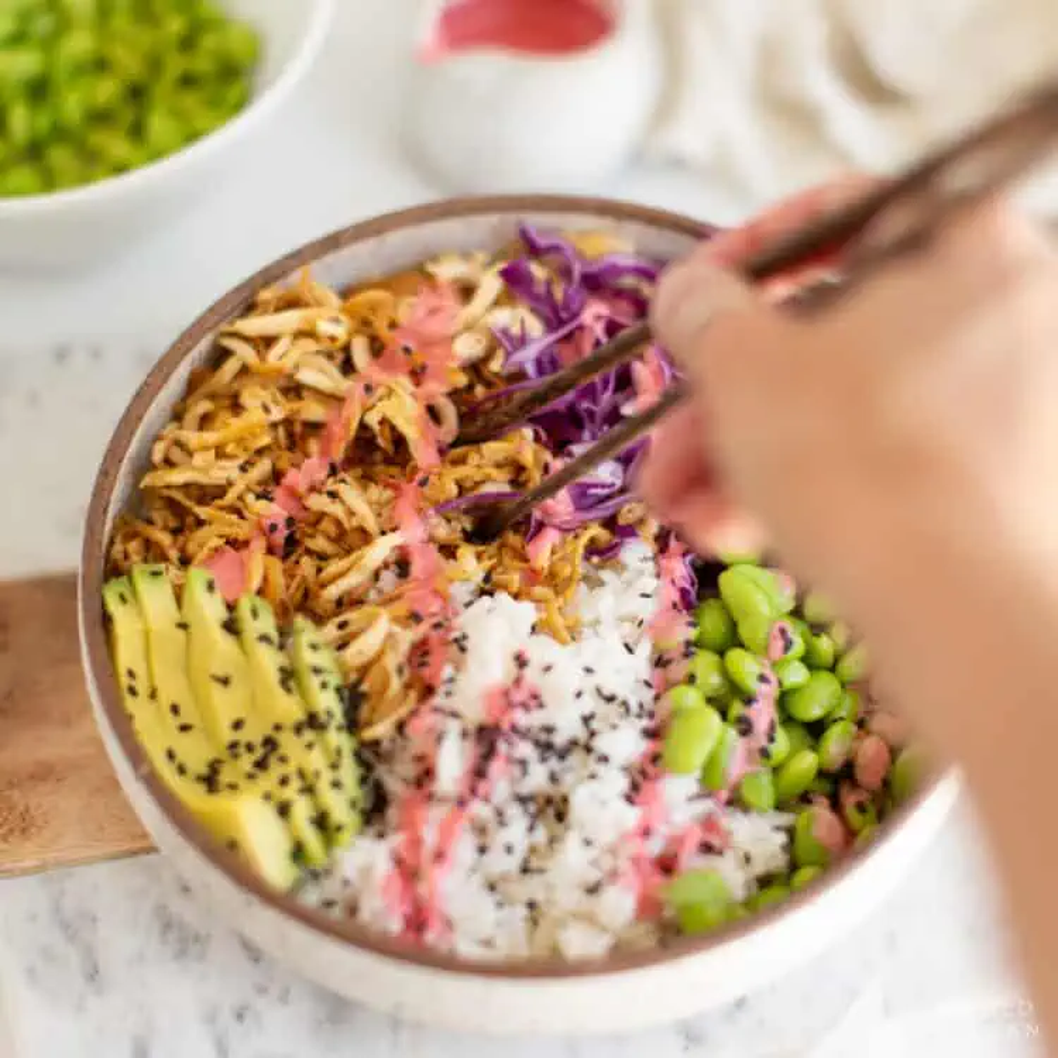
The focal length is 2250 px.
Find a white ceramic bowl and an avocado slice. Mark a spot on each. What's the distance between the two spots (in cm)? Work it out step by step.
White ceramic bowl: pixel (390, 958), depth ≈ 43.4 cm
Avocado slice: pixel (154, 738), depth ≈ 46.5 cm
Offset in the image plane ≈ 6.4 cm
Depth offset = 46.5 - 43.4 = 3.1 cm
Total distance = √(offset in the image plane² + depth offset²) = √(6.4² + 3.1²) = 7.1 cm
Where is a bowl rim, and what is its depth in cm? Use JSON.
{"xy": [184, 816], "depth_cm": 44.4}
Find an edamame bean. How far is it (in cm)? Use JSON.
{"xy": [700, 900], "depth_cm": 45.7}
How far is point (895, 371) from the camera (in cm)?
35.3
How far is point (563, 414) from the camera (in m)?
0.525
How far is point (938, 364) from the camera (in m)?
0.351
